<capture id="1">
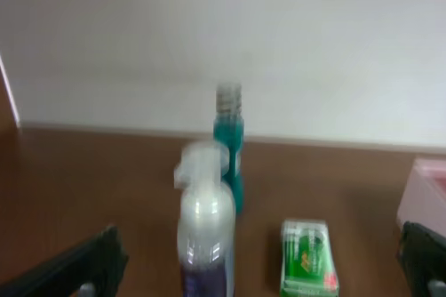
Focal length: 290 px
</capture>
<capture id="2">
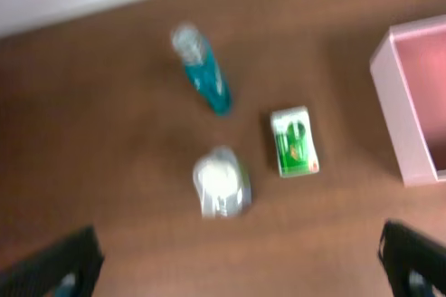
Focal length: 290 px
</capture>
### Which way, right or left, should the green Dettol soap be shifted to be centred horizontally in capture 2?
Left

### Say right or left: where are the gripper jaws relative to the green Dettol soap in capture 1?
Left

